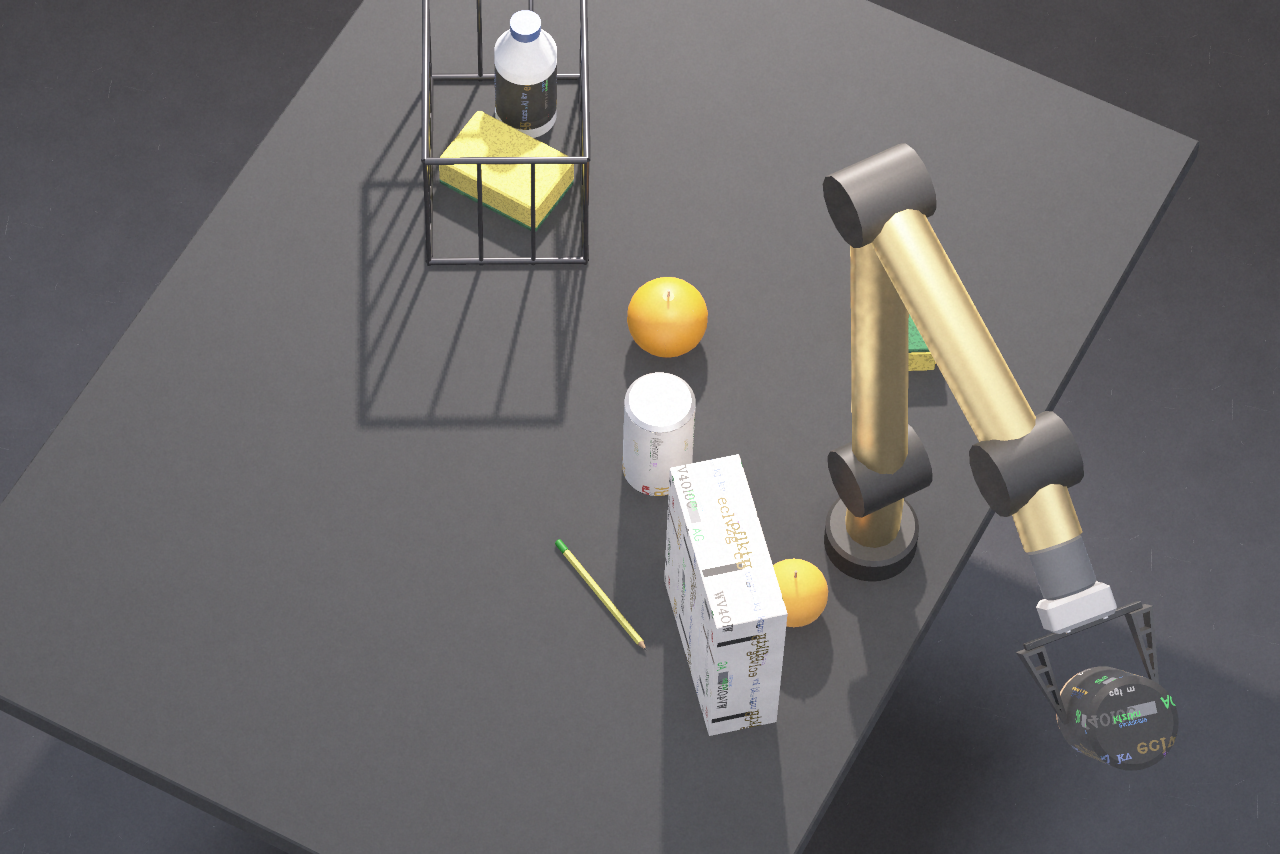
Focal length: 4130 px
Looking at this photo, would you say the jar at pixel x=1118, y=718 is nearer to the camera than pixel x=553, y=154? Write 1 for yes and 0 for no.
=> 1
Find the distance between the bottle at pixel x=526, y=76 and the camera.
=> 4.05 meters
Could you estimate how far the can at pixel x=657, y=431 is from the camera?
=> 3.81 meters
whats closer to the camera pixel x=484, y=174 or pixel x=986, y=387
=> Pixel x=986, y=387
Looking at this photo, is pixel x=969, y=742 farther from the camera than the pencil at pixel x=600, y=593? Write 1 for yes and 0 for no.
=> 1
Say how far the bottle at pixel x=526, y=76 is from the jar at pixel x=1118, y=718.
=> 0.99 meters
Give the depth of pixel x=373, y=840 relative to the camera.
=> 3.72 meters
Estimate the true distance between pixel x=384, y=390 and the can at pixel x=657, y=431.
=> 0.31 meters
